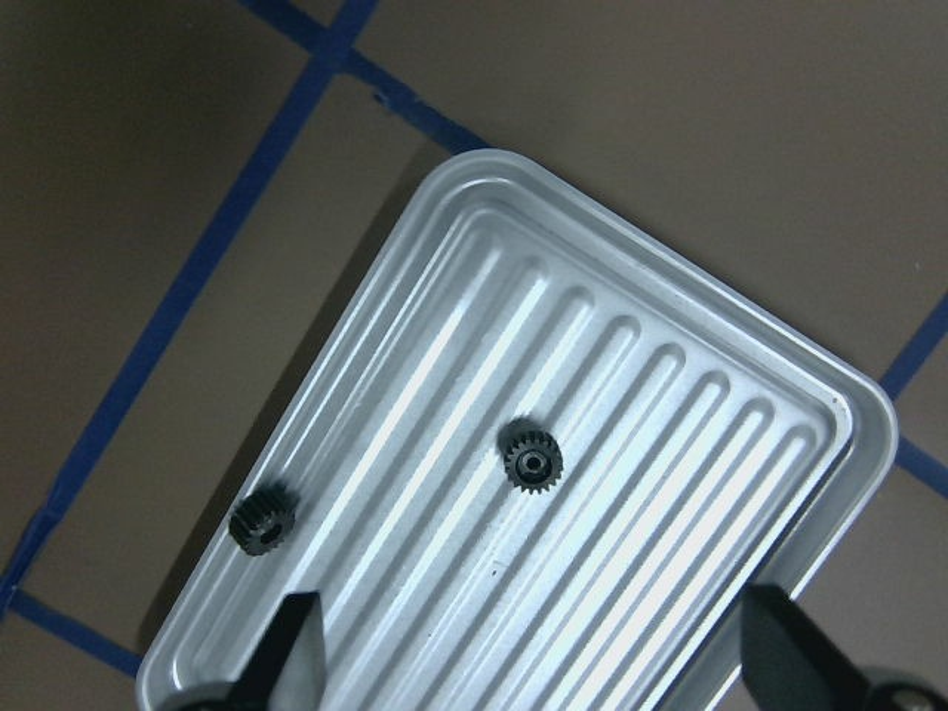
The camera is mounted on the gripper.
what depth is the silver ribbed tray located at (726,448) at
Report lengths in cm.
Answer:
26.0 cm.
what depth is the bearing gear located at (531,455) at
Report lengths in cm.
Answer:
25.0 cm.
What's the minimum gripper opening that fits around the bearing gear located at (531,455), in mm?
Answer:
Something like 20 mm.
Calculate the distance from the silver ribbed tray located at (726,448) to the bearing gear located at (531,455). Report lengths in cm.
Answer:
roughly 7.5 cm
